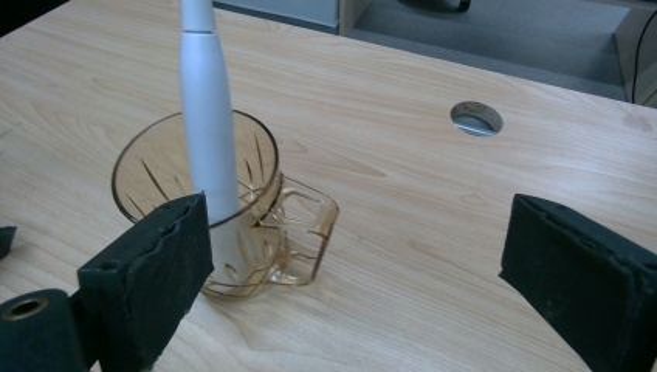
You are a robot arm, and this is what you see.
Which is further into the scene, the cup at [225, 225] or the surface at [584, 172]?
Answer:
the surface at [584, 172]
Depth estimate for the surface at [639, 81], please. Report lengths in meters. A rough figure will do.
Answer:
1.16m
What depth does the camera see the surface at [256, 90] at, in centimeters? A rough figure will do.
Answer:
35cm
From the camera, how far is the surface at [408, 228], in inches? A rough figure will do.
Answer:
10in
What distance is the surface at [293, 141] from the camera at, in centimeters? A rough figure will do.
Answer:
31cm
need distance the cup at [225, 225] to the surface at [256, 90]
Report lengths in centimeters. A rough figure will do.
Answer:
24cm
